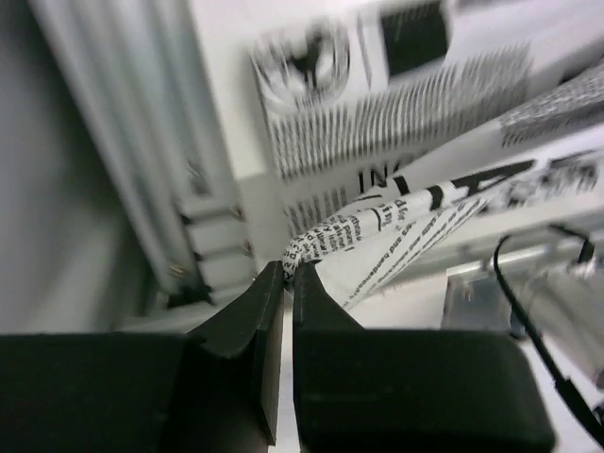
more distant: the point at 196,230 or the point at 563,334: the point at 563,334
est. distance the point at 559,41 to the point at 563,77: 0.9 inches
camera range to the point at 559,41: 7.5 inches
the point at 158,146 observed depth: 7.8 inches
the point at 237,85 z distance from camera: 6.6 inches
